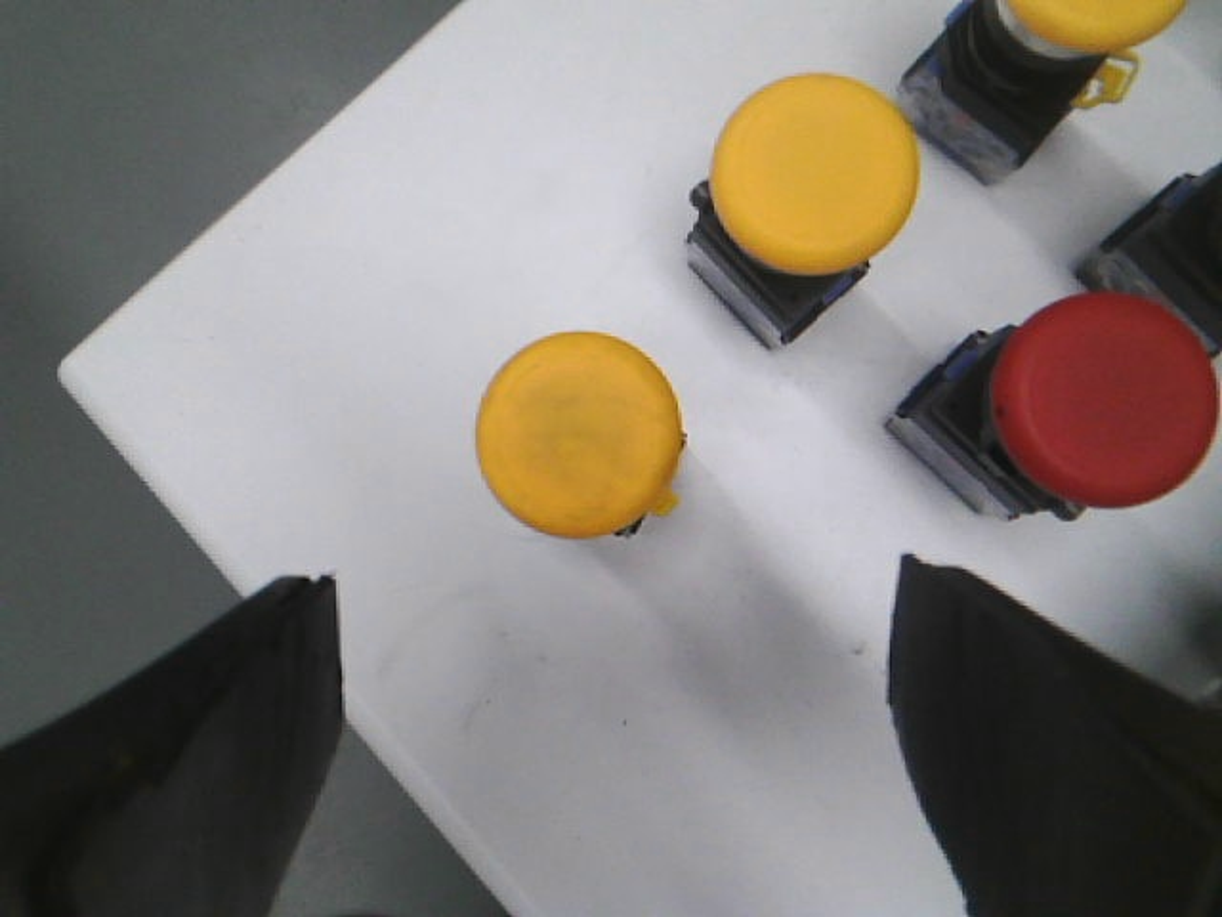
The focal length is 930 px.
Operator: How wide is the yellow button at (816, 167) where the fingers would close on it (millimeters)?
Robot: 37 millimetres.
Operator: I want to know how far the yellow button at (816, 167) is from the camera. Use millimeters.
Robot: 172 millimetres.
